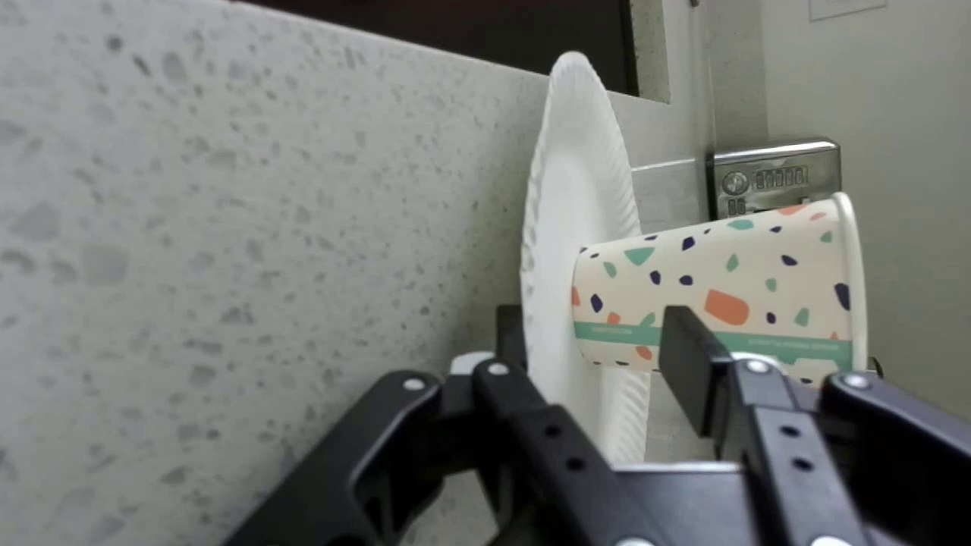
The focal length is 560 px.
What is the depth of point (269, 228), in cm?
10.2
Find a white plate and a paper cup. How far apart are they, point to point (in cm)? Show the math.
White plate: at (564, 220), depth ≈ 23.9 cm
Paper cup: at (674, 281), depth ≈ 20.9 cm
Difference across the image ≈ 4.6 cm
Depth difference = 23.9 - 20.9 = 3.0 cm
Straight-line distance = √(difference across the image² + depth difference²) = √(4.6² + 3.0²) = 5.5 cm
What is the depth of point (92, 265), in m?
0.075
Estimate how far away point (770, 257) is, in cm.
18.6
